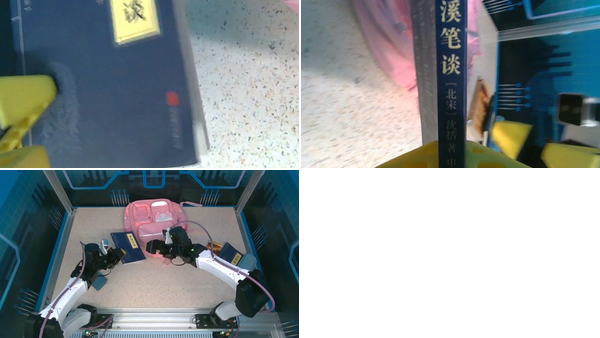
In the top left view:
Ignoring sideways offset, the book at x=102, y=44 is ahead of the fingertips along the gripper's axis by 98 millimeters.
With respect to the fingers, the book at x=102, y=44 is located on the left.
